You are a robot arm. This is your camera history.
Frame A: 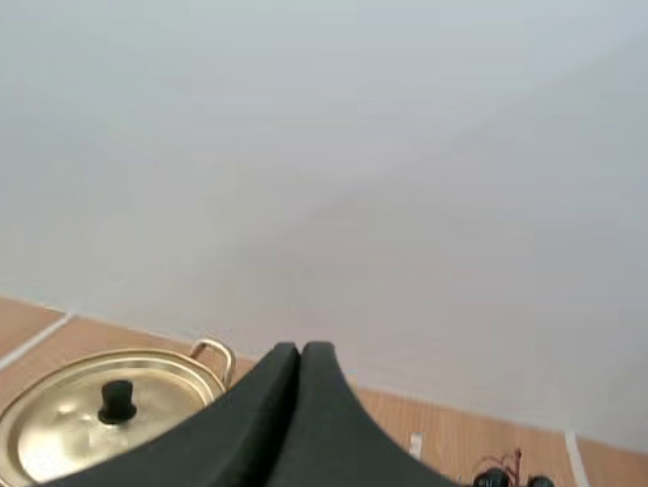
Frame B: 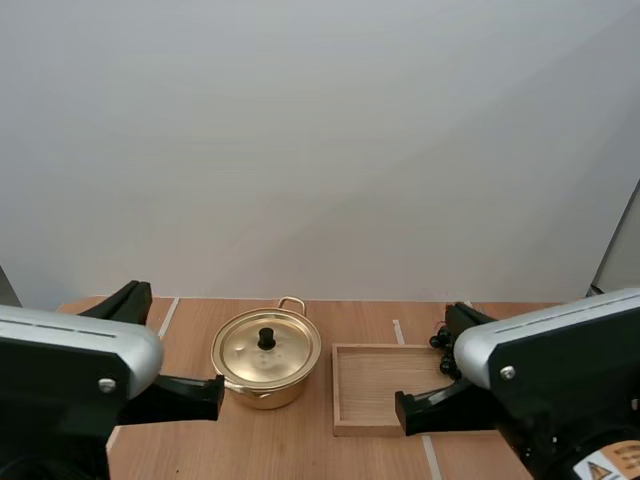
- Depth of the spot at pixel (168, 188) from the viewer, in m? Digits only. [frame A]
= 0.555
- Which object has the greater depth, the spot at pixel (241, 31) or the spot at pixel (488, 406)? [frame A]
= spot at pixel (488, 406)
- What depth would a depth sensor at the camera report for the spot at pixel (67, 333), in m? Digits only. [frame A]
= 0.629
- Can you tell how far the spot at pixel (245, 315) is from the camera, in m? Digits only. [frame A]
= 0.591
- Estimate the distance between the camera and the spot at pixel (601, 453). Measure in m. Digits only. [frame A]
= 0.510
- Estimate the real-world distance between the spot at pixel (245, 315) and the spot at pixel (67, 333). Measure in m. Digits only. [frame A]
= 0.223
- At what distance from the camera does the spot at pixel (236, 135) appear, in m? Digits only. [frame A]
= 0.509
